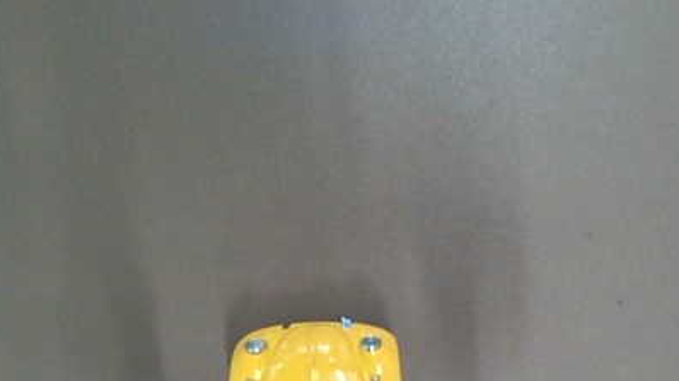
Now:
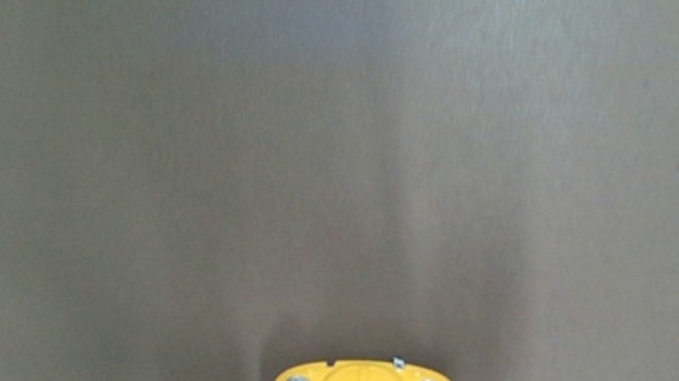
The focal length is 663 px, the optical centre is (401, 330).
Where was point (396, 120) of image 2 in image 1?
[376, 279]
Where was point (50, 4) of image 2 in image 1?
[75, 200]
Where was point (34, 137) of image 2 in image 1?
[69, 311]
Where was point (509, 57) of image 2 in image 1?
[469, 220]
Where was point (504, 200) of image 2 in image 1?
[471, 339]
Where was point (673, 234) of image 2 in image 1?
[617, 358]
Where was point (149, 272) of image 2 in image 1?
out of view
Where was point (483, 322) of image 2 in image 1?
out of view
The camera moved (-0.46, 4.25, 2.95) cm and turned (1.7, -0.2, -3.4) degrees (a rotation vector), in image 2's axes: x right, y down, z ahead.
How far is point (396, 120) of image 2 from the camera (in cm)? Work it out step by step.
Match in image 1: (376, 279)
Lens distortion: small
Without the rotation = (376, 279) rotated by (-1.7, 0.2, 3.4) degrees = (381, 297)
Disparity in y = 297 − 120 = 177 px
Pixels from centre = 297 − 330 = -33 px
Depth = (focal length × move down − pixels from centre × move ahead) / disparity = (663 × 4.25 − (-33) × 2.95) / 177 = (2817.75 − (-97.35)) / 177 = 2915.1 / 177 = 16.5 cm
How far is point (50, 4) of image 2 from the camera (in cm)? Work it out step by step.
Match in image 1: (75, 200)
Lens distortion: small
Without the rotation = (75, 200) rotated by (-1.7, 0.2, 3.4) degrees = (87, 202)
Disparity in y = 202 − 4 = 198 px
Pixels from centre = 202 − 330 = -128 px
Depth = (focal length × move down − pixels from centre × move ahead) / disparity = (663 × 4.25 − (-128) × 2.95) / 198 = (2817.75 − (-377.6)) / 198 = 3195.35 / 198 = 16.1 cm
